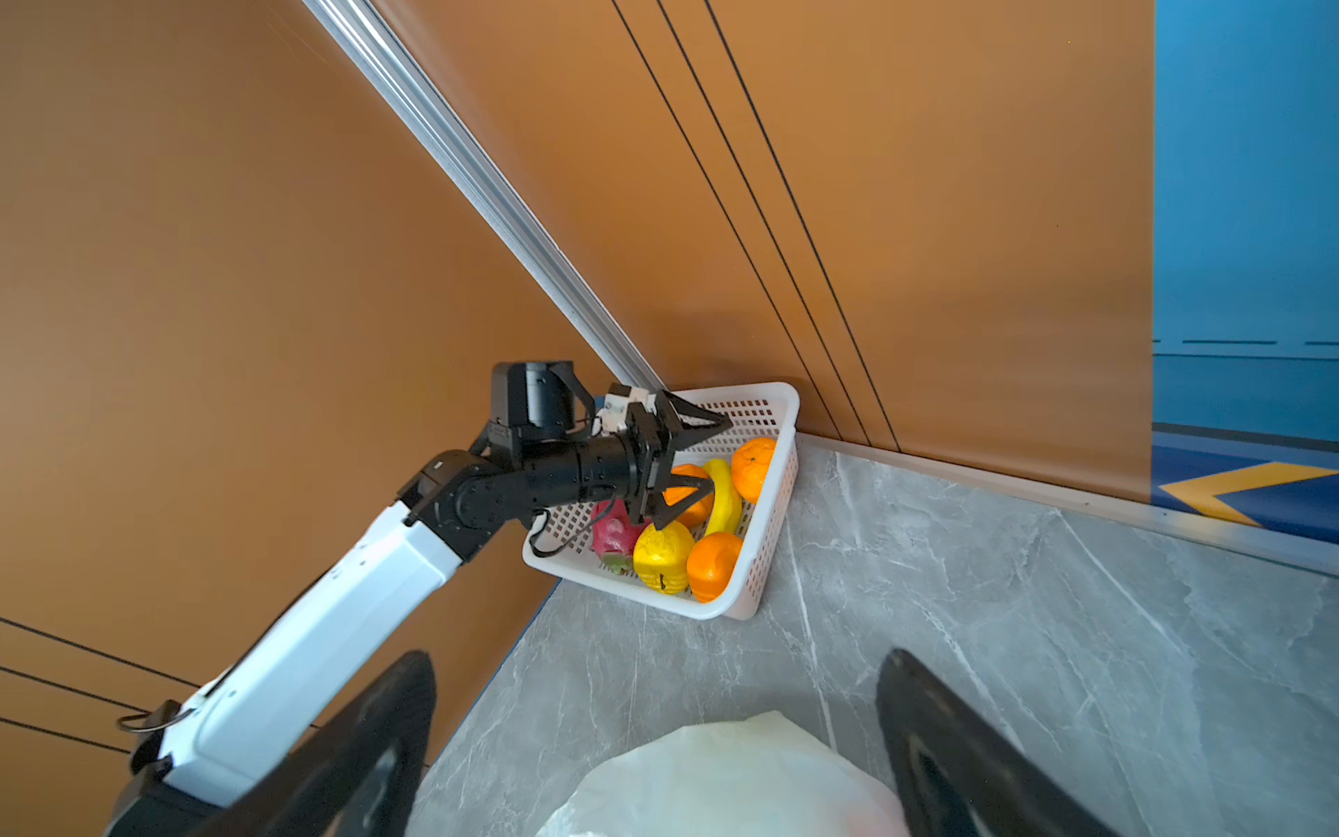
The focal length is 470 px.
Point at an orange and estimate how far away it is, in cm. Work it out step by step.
Position in the image: (750, 460)
Edges: (740, 494), (758, 439)
Apparent size = √((758 - 740)² + (494 - 439)²) = 58 px
Real size ≈ 6.6 cm
Distance = focal length · real size / apparent size = 470 · 6.6 / 58 = 53.5 cm
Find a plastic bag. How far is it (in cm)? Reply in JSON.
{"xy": [746, 777], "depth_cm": 33.7}
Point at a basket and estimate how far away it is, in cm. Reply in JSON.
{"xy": [760, 408], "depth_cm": 57.6}
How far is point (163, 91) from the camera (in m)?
0.454
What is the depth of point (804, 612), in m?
0.475
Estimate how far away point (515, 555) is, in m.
0.720
